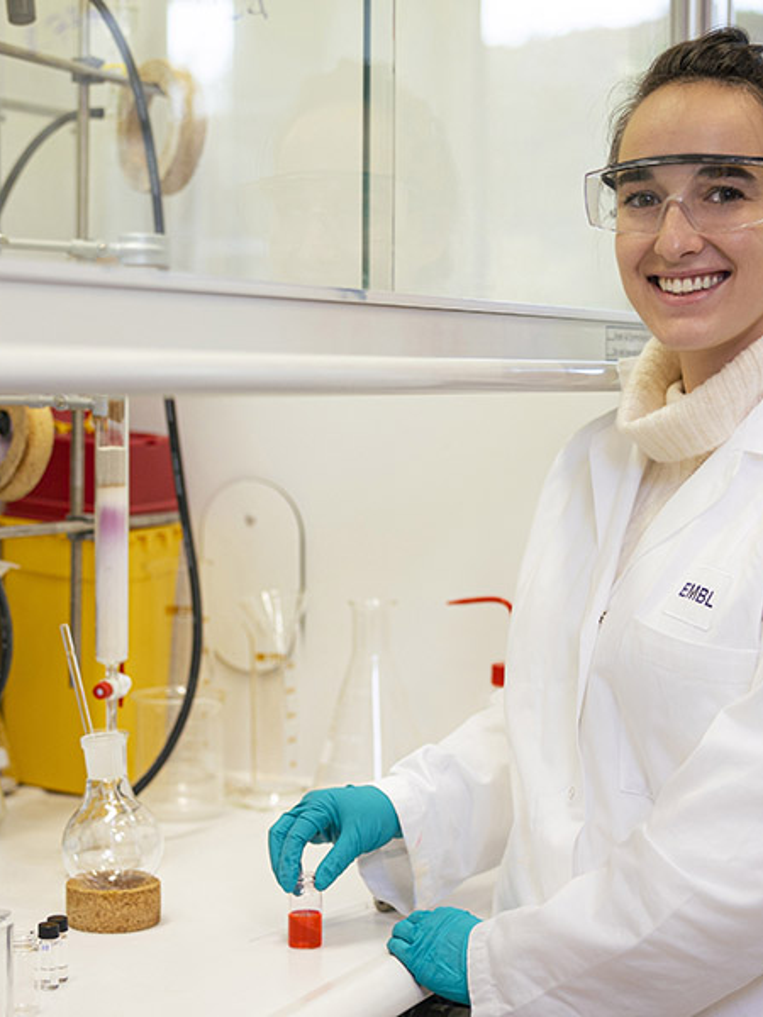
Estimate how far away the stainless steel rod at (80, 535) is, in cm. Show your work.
Opposite edges: (80, 408), (78, 652)
True size ≈ 29.9 cm
Apparent size = sqrt((80 - 78)^2 + (652 - 408)^2) = 244 px
Focal length ≈ 1470 px
Depth = focal length * true size / apparent size = 1470 * 29.9 / 244 = 180.1 cm
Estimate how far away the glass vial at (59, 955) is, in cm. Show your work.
Opposite edges: (56, 914), (58, 986)
True size ≈ 6.2 cm
Apparent size = sqrt((58 - 56)^2 + (986 - 914)^2) = 72 px
Depth = focal length * true size / apparent size = 1470 * 6.2 / 72 = 126.6 cm
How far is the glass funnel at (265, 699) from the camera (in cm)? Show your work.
Opposite edges: (261, 591), (268, 808)
True size ≈ 28.6 cm
Apparent size = sqrt((268 - 261)^2 + (808 - 591)^2) = 217 px
Depth = focal length * true size / apparent size = 1470 * 28.6 / 217 = 193.7 cm
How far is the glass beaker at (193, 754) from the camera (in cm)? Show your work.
Opposite edges: (177, 686), (183, 821)
True size ≈ 17.3 cm
Apparent size = sqrt((183 - 177)^2 + (821 - 686)^2) = 135 px
Depth = focal length * true size / apparent size = 1470 * 17.3 / 135 = 188.4 cm
